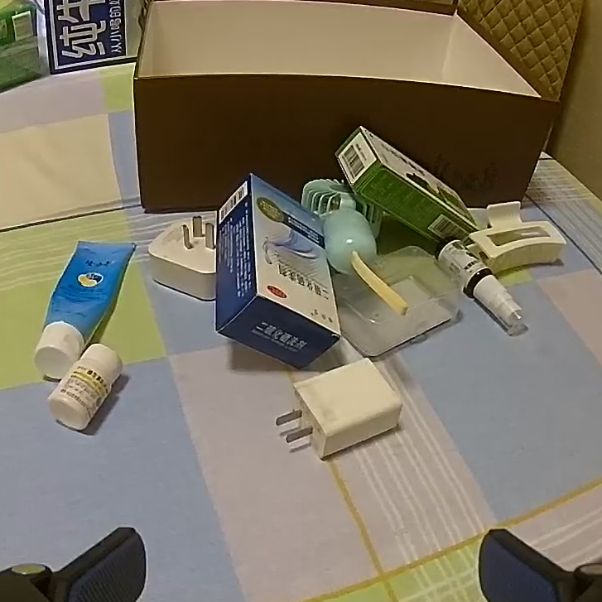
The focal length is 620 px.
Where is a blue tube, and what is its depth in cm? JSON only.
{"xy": [87, 288], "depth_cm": 40.2}
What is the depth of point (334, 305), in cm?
37.9
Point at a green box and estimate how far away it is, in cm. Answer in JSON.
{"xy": [386, 176], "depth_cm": 40.6}
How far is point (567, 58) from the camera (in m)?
0.97
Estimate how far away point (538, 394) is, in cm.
39.6
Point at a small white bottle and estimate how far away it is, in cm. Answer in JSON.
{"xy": [87, 386], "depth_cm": 33.1}
